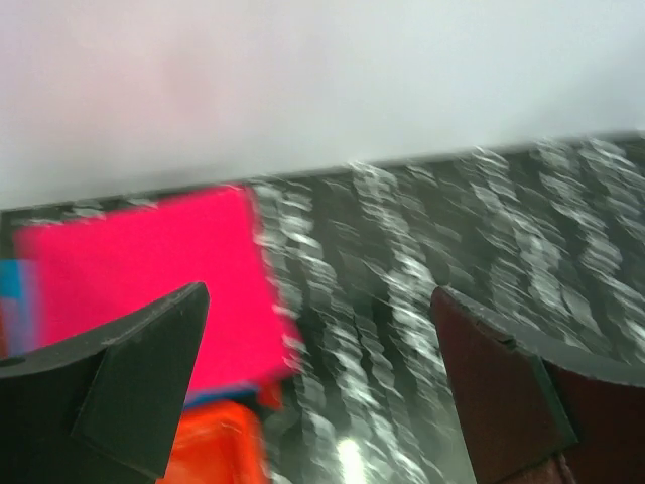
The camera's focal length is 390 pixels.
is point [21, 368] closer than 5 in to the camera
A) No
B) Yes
B) Yes

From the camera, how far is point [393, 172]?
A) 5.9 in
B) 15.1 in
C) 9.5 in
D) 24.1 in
D) 24.1 in

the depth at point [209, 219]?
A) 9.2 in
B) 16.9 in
B) 16.9 in

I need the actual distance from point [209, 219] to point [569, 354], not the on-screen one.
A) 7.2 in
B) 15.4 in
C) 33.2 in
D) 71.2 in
B) 15.4 in

